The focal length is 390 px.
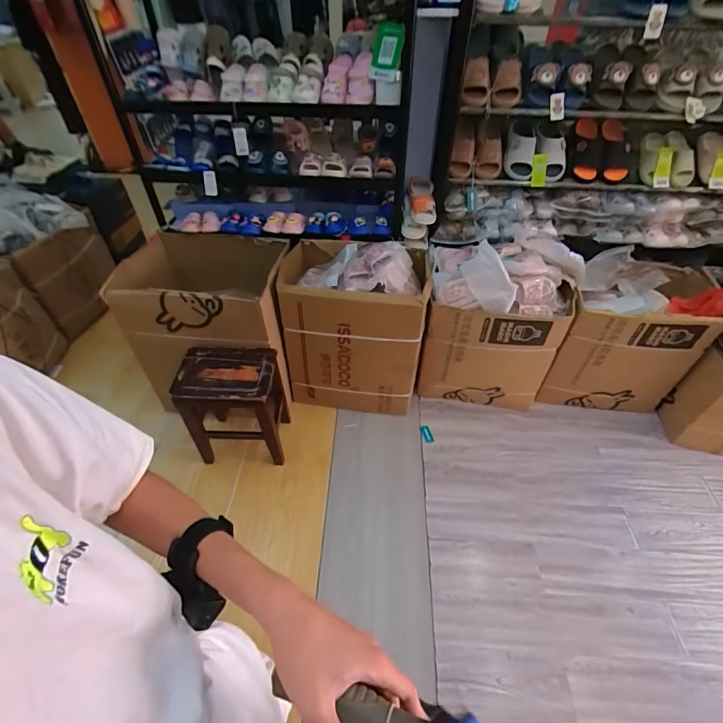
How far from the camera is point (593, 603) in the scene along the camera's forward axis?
145.9cm

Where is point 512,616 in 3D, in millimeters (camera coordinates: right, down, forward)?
(530, 898, 1384)

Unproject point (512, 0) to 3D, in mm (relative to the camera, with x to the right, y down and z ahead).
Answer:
(496, -1185, 1289)

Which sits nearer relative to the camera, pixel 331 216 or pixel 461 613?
pixel 461 613

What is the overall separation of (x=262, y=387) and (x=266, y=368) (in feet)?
0.391

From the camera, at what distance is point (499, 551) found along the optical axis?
158.3cm

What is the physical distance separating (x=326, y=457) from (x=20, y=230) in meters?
2.003

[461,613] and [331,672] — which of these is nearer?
[331,672]

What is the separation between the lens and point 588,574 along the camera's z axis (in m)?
1.520

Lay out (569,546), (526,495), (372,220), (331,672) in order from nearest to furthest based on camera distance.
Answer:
(331,672), (569,546), (526,495), (372,220)

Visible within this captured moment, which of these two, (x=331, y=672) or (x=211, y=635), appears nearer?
(x=331, y=672)

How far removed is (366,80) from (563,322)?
1227 mm

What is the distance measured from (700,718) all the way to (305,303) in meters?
1.917

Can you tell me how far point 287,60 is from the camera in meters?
1.556

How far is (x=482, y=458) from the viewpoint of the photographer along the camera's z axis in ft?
6.215

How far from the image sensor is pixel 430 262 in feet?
5.929

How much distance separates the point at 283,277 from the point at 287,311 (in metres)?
0.244

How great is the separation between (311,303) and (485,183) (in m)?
0.923

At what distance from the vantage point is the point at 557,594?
57.85 inches

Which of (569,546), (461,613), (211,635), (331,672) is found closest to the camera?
(331,672)

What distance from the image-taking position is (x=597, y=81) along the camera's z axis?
1461 millimetres

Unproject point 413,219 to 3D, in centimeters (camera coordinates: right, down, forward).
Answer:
(23.6, -63.9, 176.9)

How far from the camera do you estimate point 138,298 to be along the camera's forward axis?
1.547 m
